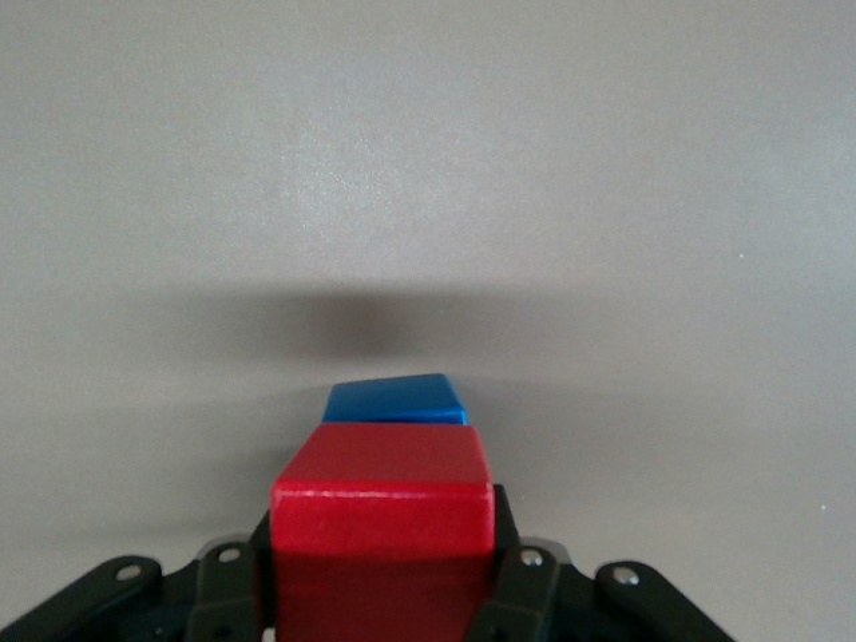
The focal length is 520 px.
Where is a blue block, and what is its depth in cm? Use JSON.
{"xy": [396, 400], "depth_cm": 18.9}
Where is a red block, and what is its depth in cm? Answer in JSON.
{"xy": [383, 515], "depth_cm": 12.0}
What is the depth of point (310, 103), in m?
0.20
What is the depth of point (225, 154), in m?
0.20
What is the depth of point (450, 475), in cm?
12.6
